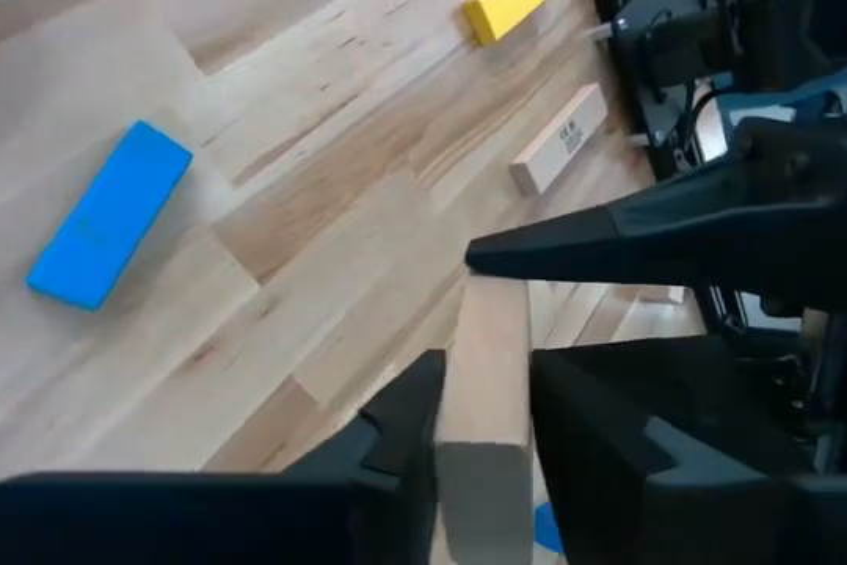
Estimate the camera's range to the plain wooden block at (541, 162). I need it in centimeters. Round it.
38
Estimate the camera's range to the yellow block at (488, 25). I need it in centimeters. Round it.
34
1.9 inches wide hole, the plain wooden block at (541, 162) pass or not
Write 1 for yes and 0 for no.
1
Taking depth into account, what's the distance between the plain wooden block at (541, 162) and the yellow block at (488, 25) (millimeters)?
101
